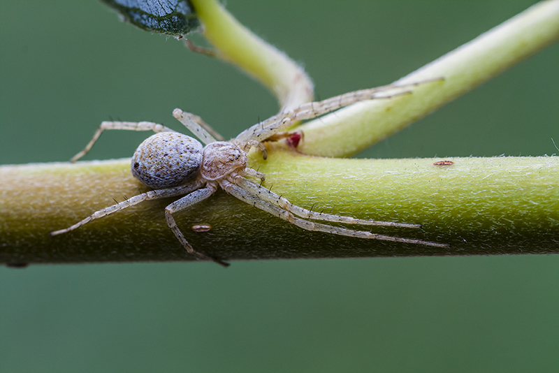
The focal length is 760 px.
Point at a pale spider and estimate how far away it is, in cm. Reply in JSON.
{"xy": [229, 168], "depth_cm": 3.9}
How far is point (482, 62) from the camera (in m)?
0.04
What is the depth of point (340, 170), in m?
0.03
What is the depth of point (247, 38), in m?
0.04
